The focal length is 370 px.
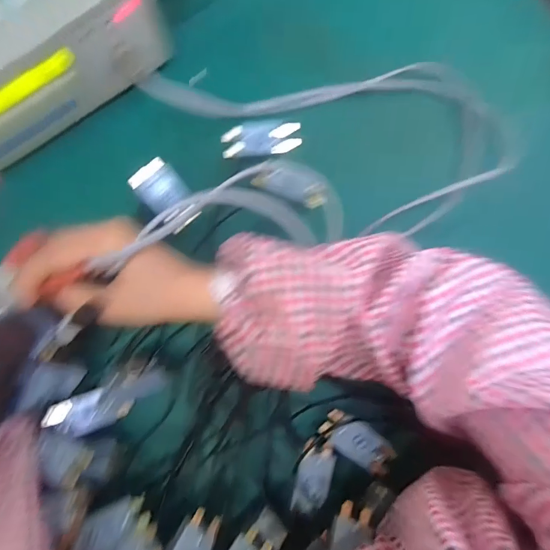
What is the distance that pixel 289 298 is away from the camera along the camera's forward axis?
26.0 cm

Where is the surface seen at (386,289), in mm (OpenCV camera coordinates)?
(82, 11, 277)

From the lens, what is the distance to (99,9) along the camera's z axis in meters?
0.307

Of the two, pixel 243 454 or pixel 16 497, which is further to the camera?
pixel 243 454

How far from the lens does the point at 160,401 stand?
0.350 metres

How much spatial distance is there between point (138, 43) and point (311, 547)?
0.475m

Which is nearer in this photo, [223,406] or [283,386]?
[283,386]

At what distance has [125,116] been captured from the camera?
1.394 ft

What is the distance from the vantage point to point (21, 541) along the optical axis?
246mm

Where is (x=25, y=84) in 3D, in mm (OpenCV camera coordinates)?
(-219, -167, 329)

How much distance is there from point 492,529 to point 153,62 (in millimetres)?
458

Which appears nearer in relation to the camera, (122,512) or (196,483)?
(122,512)

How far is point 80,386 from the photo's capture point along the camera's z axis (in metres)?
0.333

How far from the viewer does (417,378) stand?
0.263 metres

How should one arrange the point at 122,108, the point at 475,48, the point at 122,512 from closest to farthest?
the point at 122,512 < the point at 122,108 < the point at 475,48

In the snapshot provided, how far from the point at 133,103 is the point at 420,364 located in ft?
1.279

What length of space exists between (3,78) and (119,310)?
0.229 m

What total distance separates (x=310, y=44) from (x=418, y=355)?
1.375 feet

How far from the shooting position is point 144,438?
34.6 cm

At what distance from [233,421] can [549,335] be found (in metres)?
0.262

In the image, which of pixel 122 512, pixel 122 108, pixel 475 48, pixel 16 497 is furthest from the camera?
pixel 475 48

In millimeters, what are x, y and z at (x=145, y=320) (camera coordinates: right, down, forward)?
(-92, 33, 266)

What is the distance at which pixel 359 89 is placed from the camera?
41.5cm
